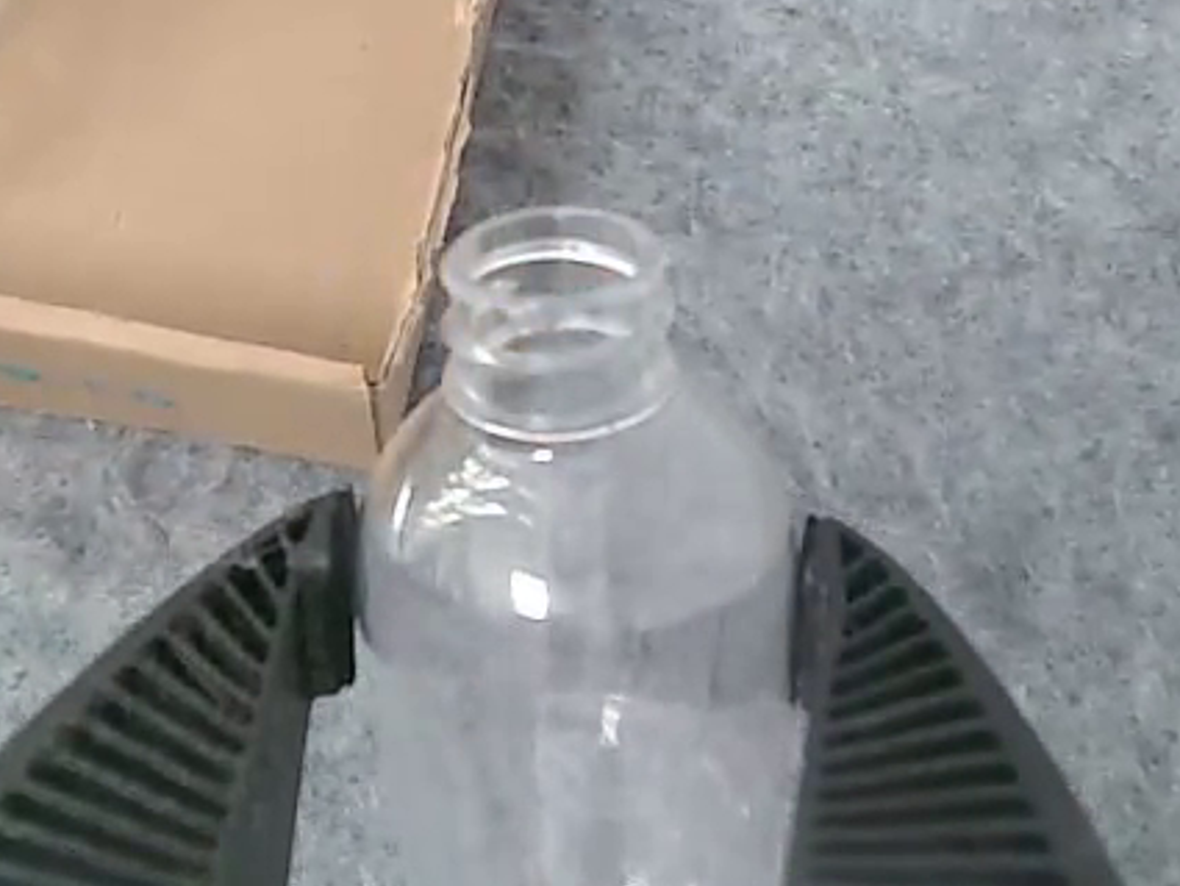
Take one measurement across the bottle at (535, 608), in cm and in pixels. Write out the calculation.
Actual span ≈ 4.6 cm
Endpoints: (362, 608), (789, 608)
Span in pixels = 789 - 362 = 427 px
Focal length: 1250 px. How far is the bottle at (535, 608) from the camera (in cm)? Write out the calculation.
Depth = focal length × actual span / span in pixels = 1250 × 4.6 / 427 = 13.5 cm
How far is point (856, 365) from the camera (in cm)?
26.6
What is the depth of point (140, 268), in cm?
26.8
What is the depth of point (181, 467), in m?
0.248
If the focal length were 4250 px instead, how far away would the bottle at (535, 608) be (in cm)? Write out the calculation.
Depth = focal length × actual span / span in pixels = 4250 × 4.6 / 427 = 45.8 cm
